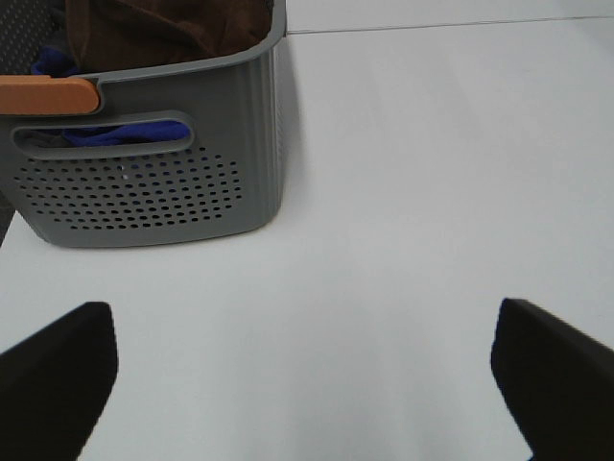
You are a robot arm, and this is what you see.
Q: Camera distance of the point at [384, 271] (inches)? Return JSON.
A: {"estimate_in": 16.7}
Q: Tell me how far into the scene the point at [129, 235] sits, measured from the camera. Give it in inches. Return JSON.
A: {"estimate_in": 16.7}
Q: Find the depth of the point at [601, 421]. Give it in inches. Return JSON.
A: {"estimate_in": 3.3}
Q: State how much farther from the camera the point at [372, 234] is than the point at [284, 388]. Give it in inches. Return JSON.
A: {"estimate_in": 3.6}
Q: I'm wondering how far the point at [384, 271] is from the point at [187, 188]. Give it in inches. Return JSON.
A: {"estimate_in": 7.3}
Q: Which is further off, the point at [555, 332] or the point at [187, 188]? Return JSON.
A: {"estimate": "point at [187, 188]"}
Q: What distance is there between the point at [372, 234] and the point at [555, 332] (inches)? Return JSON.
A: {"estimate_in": 13.9}
